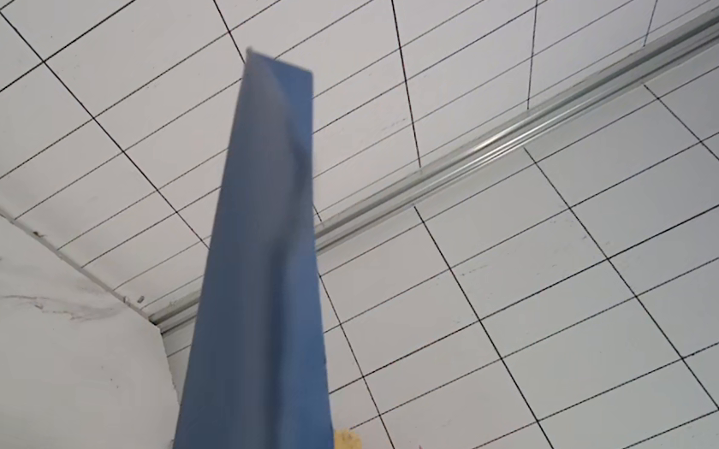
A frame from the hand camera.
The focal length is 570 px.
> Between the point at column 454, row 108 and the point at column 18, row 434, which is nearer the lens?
point at column 18, row 434
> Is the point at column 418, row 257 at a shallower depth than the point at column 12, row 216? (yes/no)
no
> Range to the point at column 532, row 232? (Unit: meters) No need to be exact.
0.85
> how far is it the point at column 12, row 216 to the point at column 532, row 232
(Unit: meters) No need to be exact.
0.66
